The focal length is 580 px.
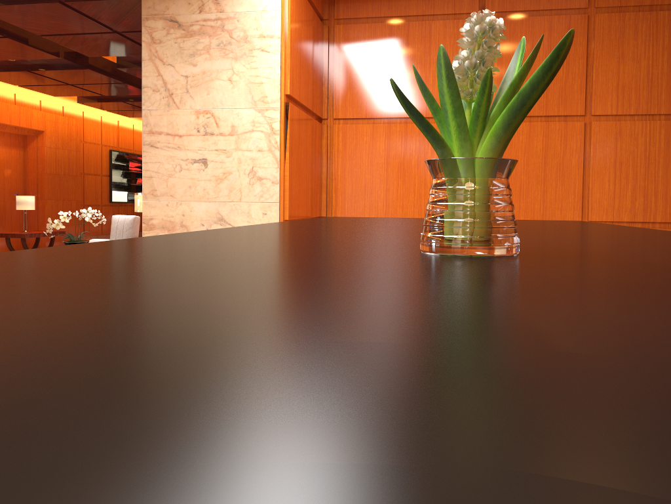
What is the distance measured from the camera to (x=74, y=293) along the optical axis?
1.08 ft

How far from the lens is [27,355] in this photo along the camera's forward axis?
196 mm

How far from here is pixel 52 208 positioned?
13.4 meters

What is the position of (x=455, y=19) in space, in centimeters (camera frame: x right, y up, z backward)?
(94, 164, -455)

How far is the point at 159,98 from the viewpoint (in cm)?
380

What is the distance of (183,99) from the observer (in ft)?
12.4

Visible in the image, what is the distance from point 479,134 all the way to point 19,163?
47.3 feet

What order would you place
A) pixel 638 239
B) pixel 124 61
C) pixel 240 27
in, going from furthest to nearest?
pixel 124 61, pixel 240 27, pixel 638 239

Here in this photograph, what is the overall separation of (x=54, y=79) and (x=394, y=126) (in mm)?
7773

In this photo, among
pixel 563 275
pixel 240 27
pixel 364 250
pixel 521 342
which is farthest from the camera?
pixel 240 27

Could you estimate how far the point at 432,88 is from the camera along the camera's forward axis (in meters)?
4.59

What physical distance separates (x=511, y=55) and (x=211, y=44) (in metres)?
2.28

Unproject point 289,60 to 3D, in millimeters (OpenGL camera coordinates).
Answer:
(-290, 1067, -3692)

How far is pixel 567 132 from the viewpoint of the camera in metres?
4.42

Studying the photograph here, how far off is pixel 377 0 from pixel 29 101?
10781 mm

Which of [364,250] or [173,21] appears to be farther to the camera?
[173,21]

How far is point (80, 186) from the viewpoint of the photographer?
14359 millimetres

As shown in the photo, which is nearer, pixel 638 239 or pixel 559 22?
pixel 638 239

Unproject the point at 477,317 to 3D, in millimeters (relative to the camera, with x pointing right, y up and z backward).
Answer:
(66, -41, -270)

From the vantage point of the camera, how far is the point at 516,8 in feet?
14.6

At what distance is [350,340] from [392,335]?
2 centimetres

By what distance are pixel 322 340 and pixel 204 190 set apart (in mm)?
3664
